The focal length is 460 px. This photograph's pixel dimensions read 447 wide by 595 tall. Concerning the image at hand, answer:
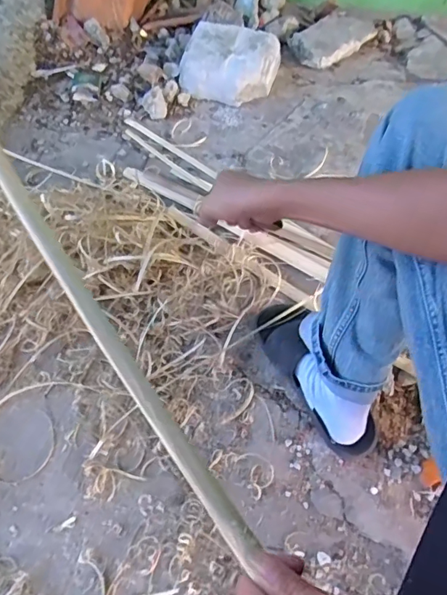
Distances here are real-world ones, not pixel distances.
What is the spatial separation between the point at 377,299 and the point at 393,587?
41.0 centimetres

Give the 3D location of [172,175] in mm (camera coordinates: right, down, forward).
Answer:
(-114, -280, 1046)

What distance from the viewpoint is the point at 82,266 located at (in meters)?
0.825

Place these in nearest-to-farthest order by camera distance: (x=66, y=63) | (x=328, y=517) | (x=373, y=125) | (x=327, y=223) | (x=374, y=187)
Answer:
1. (x=374, y=187)
2. (x=327, y=223)
3. (x=328, y=517)
4. (x=373, y=125)
5. (x=66, y=63)

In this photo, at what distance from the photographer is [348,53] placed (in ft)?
4.091

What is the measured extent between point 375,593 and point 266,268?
53.2cm

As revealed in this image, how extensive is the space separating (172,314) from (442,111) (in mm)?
553

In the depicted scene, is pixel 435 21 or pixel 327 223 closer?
pixel 327 223

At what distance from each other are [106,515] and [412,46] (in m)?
1.379

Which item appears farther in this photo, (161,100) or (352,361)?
(161,100)

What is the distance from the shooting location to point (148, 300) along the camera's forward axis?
2.879ft

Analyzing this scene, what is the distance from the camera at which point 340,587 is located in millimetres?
661

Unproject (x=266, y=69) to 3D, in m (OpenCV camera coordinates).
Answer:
(0.110, -0.588, 1.154)

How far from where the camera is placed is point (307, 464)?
2.436 feet

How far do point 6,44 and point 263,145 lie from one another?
2.498ft

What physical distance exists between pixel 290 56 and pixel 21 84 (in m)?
0.725

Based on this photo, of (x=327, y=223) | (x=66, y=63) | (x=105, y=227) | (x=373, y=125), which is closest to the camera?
(x=327, y=223)

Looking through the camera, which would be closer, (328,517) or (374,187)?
(374,187)

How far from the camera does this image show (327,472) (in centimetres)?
73.4

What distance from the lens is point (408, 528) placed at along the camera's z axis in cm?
68.9

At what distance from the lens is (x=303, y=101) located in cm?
116.3

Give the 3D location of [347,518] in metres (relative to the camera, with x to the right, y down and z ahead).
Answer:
(0.184, 0.325, 0.704)

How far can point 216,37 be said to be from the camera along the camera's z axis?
1.176 m
